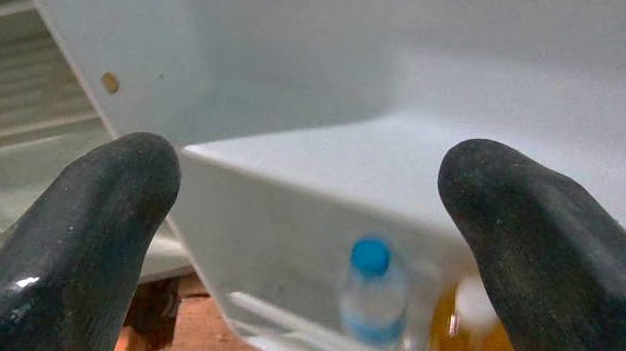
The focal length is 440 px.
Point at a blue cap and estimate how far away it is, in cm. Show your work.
Location: (371, 253)
Opposite edges: (371, 237), (371, 277)
Span in pixels = 277 - 237 = 40 px
Physical span: about 3.4 cm
Depth = focal length * physical span / span in pixels = 440 * 3.4 / 40 = 37.4 cm
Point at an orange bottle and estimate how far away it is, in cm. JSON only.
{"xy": [468, 350], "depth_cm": 37.2}
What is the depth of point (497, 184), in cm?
8.2
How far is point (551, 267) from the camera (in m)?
0.068
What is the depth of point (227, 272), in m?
0.446
